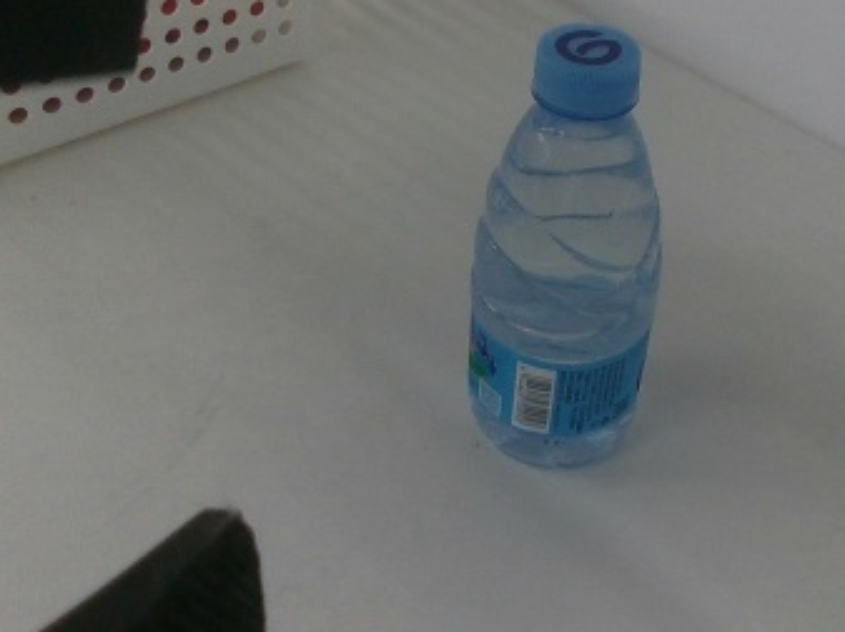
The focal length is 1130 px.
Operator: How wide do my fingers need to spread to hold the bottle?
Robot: 6.1 cm
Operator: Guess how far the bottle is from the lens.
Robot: 35.8 cm
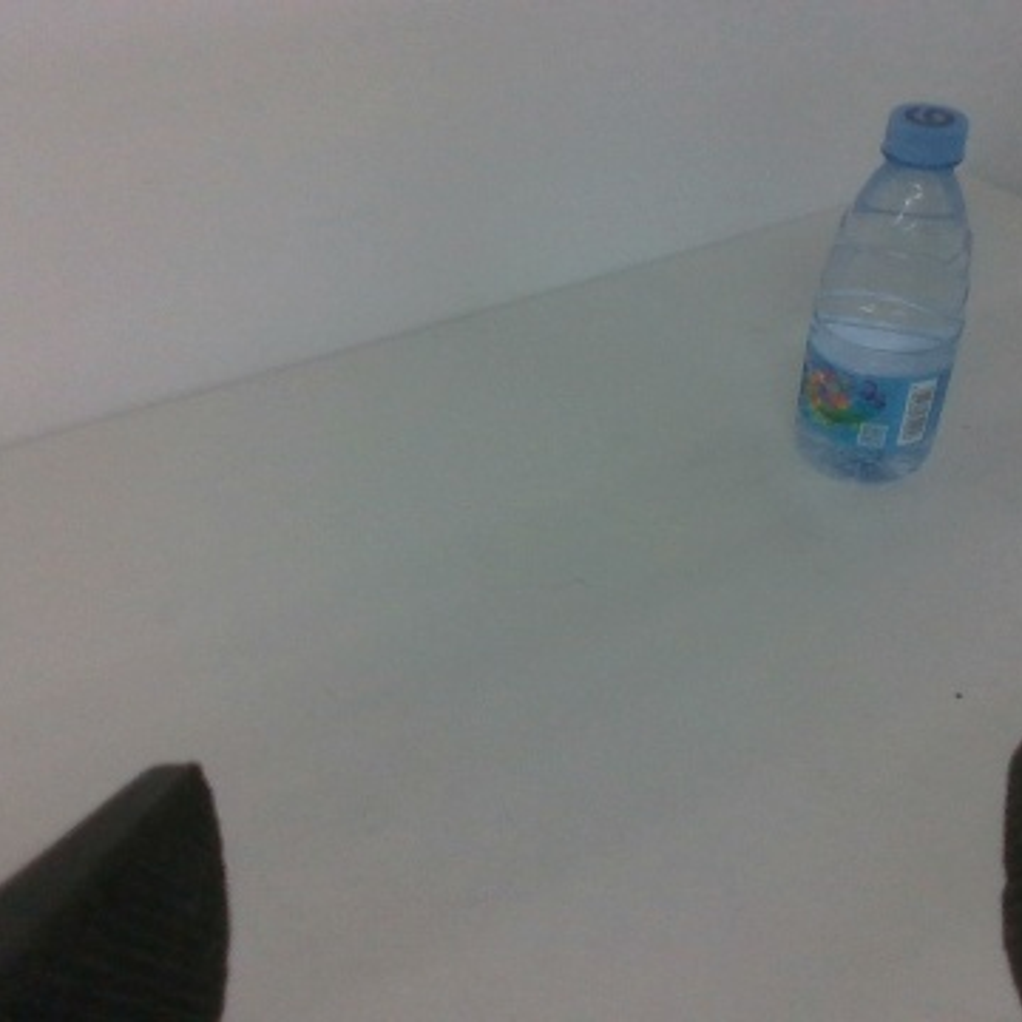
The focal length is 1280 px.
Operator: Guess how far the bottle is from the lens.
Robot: 53.1 cm
